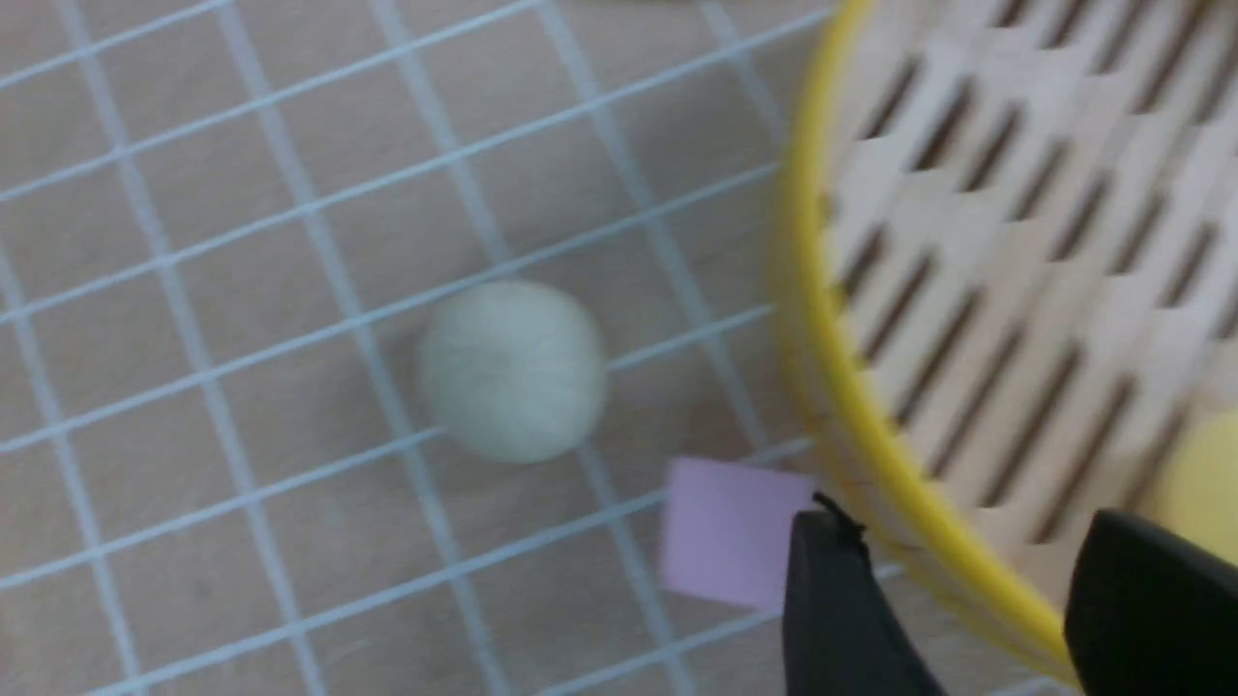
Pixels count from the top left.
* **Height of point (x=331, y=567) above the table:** 0 cm.
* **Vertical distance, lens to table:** 24 cm.
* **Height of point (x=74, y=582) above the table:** 0 cm.
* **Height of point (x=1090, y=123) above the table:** 3 cm.
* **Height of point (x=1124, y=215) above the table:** 3 cm.
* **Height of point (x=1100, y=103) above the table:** 3 cm.
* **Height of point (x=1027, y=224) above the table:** 3 cm.
